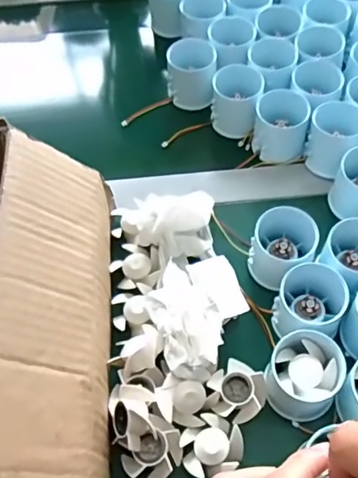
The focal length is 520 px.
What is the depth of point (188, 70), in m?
0.52
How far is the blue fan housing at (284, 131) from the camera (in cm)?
51.2
